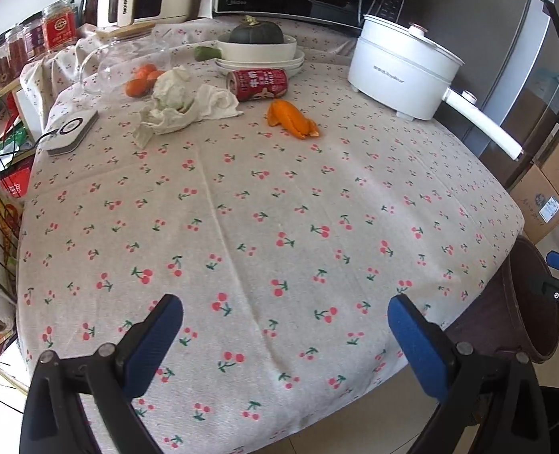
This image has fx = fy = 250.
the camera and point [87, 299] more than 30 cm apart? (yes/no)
no
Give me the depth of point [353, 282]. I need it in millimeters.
190 mm
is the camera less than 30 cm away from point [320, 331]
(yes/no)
yes
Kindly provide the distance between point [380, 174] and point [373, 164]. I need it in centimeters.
1.8 cm
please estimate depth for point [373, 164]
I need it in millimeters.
278 mm
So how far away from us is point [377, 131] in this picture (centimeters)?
34.1 cm
